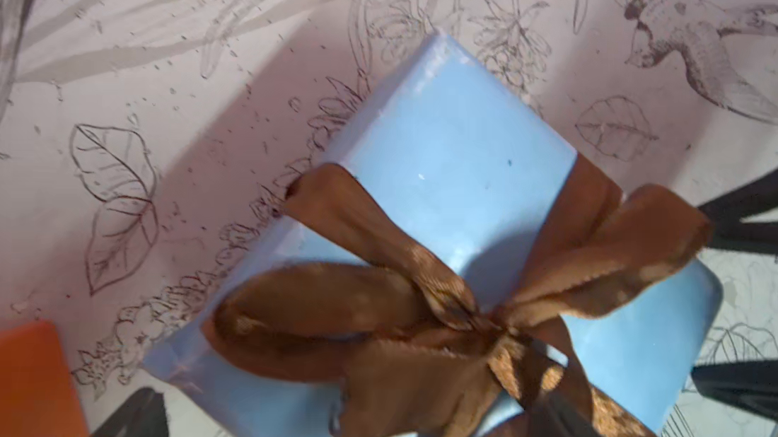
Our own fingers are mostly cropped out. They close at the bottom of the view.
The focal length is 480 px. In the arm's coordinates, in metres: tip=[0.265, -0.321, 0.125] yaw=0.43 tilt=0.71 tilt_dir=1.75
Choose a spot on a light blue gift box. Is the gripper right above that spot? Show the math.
Light blue gift box: at (446, 149)
Spot straight below the gripper: (341, 401)
Gap right in the image ~ 0.039 m
Gap up in the image ~ 0.060 m
Image right, in the arm's axes = (cos(yaw), sin(yaw)) = (cos(0.43), sin(0.43)) = (0.909, 0.417)
Image up, in the arm's axes = (-sin(yaw), cos(yaw)) = (-0.417, 0.909)
Move = gap right * image right + gap up * image up = 0.039 * (0.909, 0.417) + 0.060 * (-0.417, 0.909) = (0.010, 0.071) m
New position = tip + move = (0.265, -0.321) + (0.010, 0.071) = (0.275, -0.250) m
Length of the move = sqrt(0.010**2 + 0.071**2) = 0.072 m
Lined up (within 0.02 m)? 0.072 >= 0.02, so no
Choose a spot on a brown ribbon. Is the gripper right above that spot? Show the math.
Brown ribbon: at (300, 305)
Spot straight below the gripper: (341, 401)
Gap right in the image ~ -0.008 m
Gap up in the image ~ 0.018 m
Image right, in the arm's axes = (cos(yaw), sin(yaw)) = (cos(0.43), sin(0.43)) = (0.909, 0.417)
Image up, in the arm's axes = (-sin(yaw), cos(yaw)) = (-0.417, 0.909)
Move = gap right * image right + gap up * image up = -0.008 * (0.909, 0.417) + 0.018 * (-0.417, 0.909) = (-0.015, 0.013) m
New position = tip + move = (0.265, -0.321) + (-0.015, 0.013) = (0.250, -0.308) m
Length of the move = sqrt((-0.015)**2 + 0.013**2) = 0.01985 m
Lined up (within 0.02 m)? 0.01985 < 0.02, so yes
